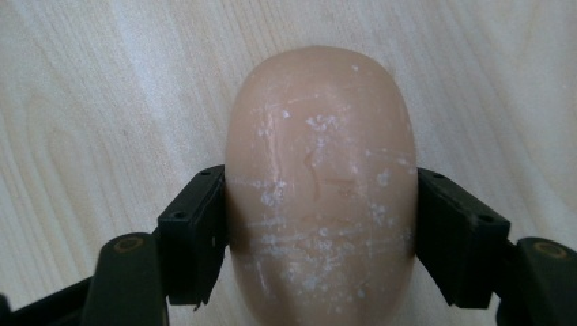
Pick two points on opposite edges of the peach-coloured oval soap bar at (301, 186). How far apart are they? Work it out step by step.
True size ≈ 5.1 cm
Edge pixels: (226, 186), (415, 186)
Apparent size = 415 - 226 = 189 px
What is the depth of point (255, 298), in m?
0.076
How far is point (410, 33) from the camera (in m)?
0.105
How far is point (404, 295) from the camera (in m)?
0.081
